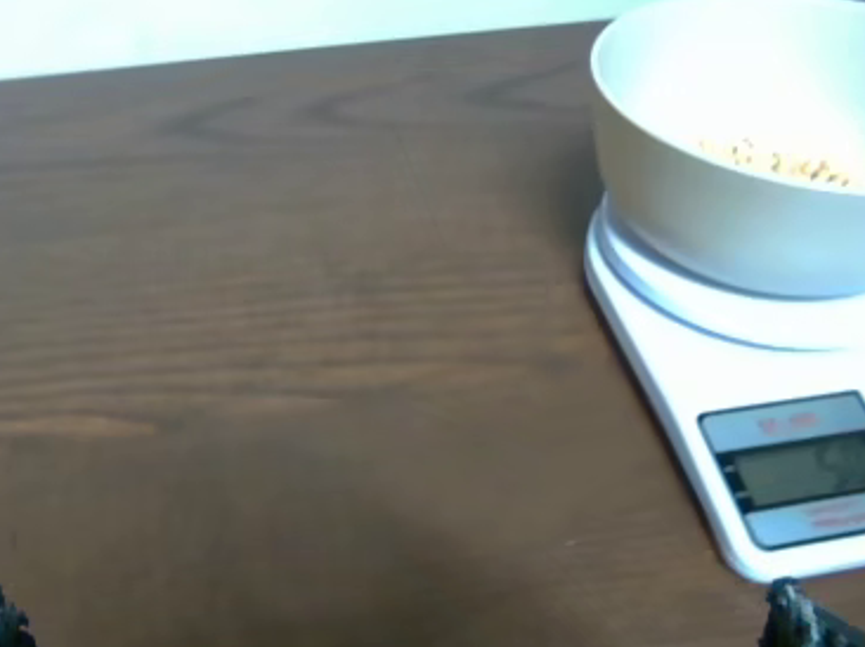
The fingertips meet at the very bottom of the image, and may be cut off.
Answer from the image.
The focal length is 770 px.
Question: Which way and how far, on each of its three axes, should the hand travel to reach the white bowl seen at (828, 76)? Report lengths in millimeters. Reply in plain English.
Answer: The end effector reaches the white bowl with its fingertips after moving 200 millimeters to the right, 39 millimeters up and 311 millimeters forward.

